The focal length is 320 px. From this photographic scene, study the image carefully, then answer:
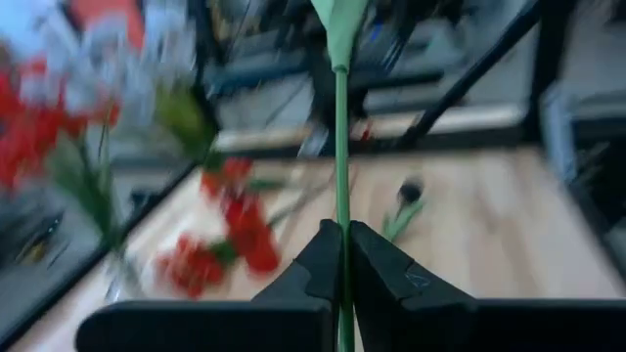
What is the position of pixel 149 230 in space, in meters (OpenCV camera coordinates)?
(-0.317, 0.098, 0.599)

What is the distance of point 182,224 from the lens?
59.0cm

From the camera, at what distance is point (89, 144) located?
0.973 feet

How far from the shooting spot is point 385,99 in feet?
2.97

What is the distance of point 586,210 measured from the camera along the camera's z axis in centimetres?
41.1

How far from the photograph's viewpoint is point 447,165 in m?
0.56

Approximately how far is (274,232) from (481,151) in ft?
1.32

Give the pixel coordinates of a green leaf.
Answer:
[338,22]

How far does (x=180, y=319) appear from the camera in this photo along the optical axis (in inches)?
1.40

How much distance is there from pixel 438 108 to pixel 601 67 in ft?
10.01

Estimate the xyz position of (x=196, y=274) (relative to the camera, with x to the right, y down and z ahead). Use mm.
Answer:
(-169, 134, 445)

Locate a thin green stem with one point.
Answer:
(341, 147)

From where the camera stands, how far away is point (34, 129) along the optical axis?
25.8cm

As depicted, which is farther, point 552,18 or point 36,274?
point 36,274

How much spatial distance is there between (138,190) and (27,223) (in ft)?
9.28

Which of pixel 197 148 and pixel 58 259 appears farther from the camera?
pixel 58 259

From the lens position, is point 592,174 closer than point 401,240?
No

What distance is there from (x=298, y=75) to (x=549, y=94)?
647mm

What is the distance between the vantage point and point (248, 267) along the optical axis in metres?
0.43
